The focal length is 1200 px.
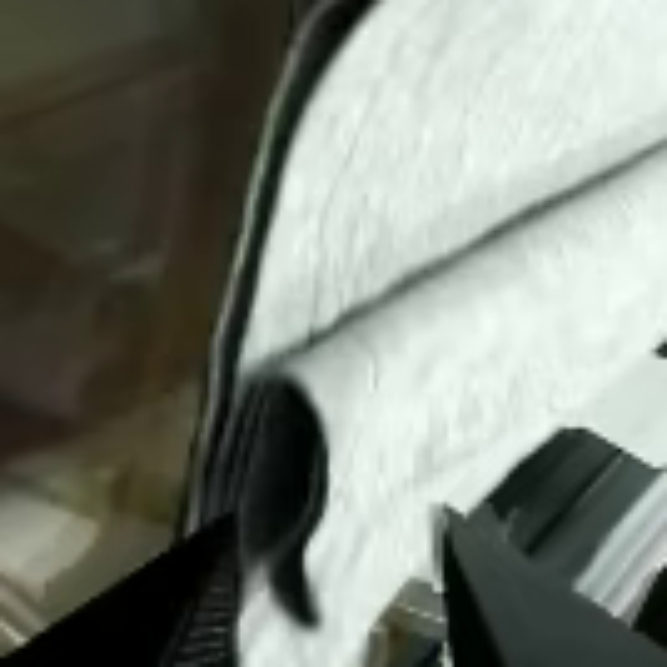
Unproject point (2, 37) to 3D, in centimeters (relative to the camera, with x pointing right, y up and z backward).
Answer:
(-3.3, 3.0, -12.2)

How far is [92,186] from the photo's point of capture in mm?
145

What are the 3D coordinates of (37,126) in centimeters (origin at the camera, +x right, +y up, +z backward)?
(-3.3, 2.3, -13.2)

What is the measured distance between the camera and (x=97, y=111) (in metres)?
0.139

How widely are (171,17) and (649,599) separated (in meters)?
0.744

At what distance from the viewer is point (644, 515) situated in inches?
28.33

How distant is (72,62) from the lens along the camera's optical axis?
0.432 feet

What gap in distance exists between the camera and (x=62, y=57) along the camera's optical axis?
130 mm

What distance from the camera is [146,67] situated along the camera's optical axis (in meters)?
0.142

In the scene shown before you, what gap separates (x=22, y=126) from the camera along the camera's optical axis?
0.130 m

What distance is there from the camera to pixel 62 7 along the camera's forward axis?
0.415 ft

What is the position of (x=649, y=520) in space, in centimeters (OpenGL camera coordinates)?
(19.7, -11.7, -74.4)

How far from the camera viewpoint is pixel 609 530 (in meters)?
0.664

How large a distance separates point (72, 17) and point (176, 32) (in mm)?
18
